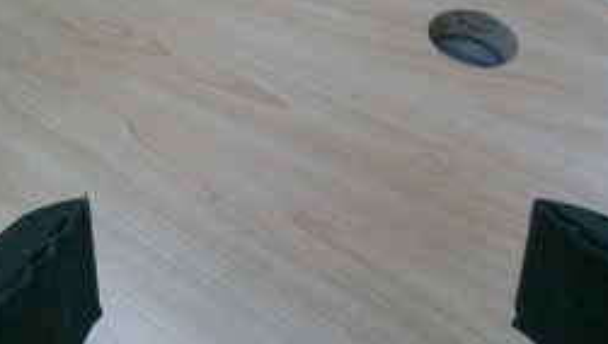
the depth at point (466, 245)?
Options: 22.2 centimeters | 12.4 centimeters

22.2 centimeters

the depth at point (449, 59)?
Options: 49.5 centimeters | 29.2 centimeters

29.2 centimeters

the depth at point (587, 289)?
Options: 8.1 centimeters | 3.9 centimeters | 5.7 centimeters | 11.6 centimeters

8.1 centimeters

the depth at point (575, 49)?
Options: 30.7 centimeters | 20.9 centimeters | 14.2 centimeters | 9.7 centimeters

30.7 centimeters

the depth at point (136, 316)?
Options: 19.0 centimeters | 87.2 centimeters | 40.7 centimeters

19.0 centimeters

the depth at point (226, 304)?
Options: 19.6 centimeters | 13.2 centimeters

19.6 centimeters

